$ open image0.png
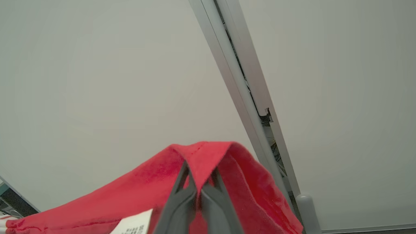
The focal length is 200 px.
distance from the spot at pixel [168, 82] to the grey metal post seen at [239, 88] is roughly 14.8 cm
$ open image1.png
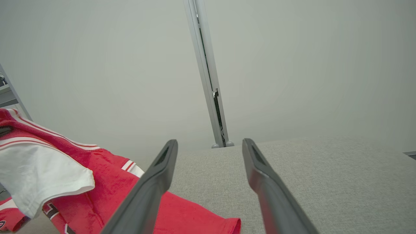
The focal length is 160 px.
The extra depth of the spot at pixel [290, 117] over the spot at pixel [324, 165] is 38.0 cm.
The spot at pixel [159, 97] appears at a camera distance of 72.1 cm.
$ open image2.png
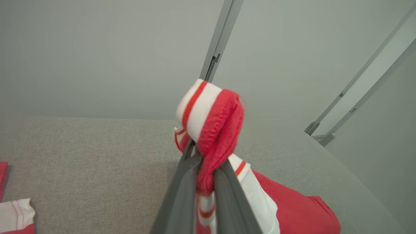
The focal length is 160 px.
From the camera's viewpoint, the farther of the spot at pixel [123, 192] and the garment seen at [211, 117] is the spot at pixel [123, 192].
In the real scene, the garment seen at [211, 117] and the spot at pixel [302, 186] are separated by 41.1 cm, point to point.
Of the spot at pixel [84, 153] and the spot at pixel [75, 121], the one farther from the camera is the spot at pixel [75, 121].
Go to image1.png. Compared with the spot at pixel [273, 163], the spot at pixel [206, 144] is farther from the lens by 43.4 cm.
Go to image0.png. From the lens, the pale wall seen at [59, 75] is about 49.0 cm away.
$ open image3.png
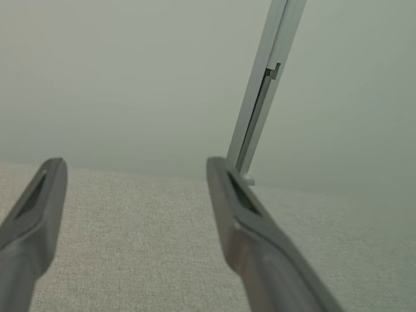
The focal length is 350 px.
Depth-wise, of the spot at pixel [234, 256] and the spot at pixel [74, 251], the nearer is the spot at pixel [234, 256].
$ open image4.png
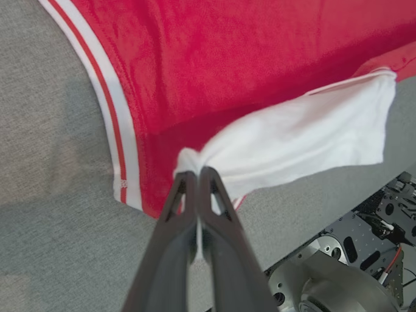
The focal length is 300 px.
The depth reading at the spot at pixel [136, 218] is 20.9 cm.
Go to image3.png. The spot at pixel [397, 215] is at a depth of 55.3 cm.
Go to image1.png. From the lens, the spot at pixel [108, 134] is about 81.1 cm away.
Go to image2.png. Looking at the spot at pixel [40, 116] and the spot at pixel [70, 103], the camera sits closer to the spot at pixel [40, 116].
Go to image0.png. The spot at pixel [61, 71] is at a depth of 48.4 cm.
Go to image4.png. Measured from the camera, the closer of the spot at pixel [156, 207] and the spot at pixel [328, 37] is the spot at pixel [156, 207].
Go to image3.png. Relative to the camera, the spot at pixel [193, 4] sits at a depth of 63.8 cm.
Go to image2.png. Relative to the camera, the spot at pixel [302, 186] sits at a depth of 38.2 cm.
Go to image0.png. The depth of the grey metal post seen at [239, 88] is 40.2 cm.
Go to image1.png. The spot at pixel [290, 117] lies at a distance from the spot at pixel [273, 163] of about 42.3 cm.
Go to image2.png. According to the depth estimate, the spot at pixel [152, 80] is 58.3 cm from the camera.
